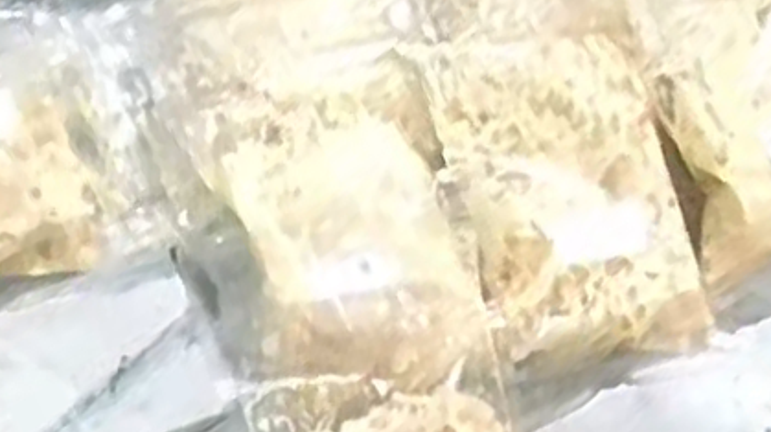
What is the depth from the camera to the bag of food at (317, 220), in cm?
58.1
